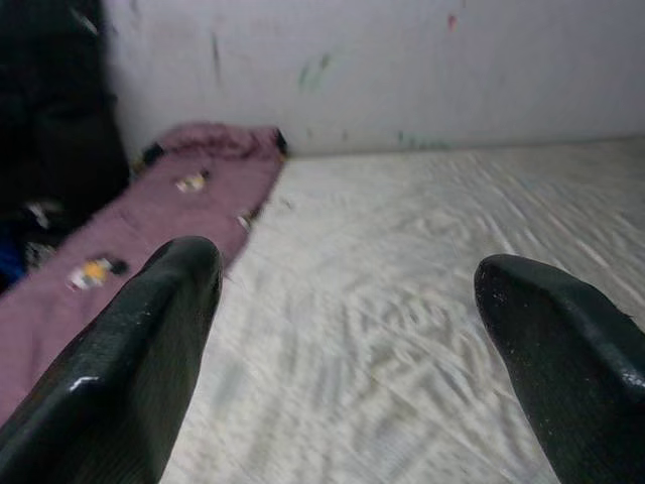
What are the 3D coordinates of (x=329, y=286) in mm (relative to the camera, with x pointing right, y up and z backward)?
(9, -86, -745)

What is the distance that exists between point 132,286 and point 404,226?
0.87 metres

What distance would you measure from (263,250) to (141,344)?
821 millimetres

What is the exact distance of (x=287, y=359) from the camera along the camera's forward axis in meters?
0.60

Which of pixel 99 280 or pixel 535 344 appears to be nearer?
pixel 535 344

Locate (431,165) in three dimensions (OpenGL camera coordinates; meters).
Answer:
(0.324, 0.221, -1.222)

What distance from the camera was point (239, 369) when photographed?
589mm

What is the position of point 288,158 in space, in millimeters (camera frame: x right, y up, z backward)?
(-120, 273, -1382)

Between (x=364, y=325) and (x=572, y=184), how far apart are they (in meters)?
0.74

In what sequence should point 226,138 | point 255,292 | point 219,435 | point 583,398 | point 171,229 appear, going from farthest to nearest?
point 226,138 → point 171,229 → point 255,292 → point 219,435 → point 583,398

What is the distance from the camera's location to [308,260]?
82.5 cm

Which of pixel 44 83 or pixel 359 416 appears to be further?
pixel 44 83

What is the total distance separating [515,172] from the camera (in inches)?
44.27

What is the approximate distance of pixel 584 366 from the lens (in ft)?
0.21

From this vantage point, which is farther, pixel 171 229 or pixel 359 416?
pixel 171 229

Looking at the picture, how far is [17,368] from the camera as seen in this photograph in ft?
1.93

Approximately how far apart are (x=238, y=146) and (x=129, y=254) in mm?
570

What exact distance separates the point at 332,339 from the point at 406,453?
20.7 centimetres

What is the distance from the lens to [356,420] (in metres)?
0.50

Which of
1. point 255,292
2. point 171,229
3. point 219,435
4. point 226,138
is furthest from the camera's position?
point 226,138

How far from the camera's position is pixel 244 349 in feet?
2.05

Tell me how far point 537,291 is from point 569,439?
0.03 metres

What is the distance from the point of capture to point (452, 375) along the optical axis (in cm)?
54.7
